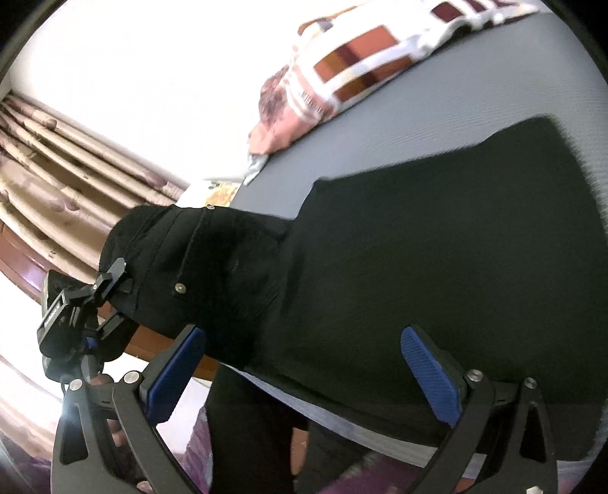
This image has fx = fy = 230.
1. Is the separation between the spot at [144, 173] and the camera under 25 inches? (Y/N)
N
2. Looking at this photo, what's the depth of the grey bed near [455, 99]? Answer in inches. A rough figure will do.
7
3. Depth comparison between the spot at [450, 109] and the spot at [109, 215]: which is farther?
spot at [109, 215]
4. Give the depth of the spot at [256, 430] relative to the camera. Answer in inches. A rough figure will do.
10
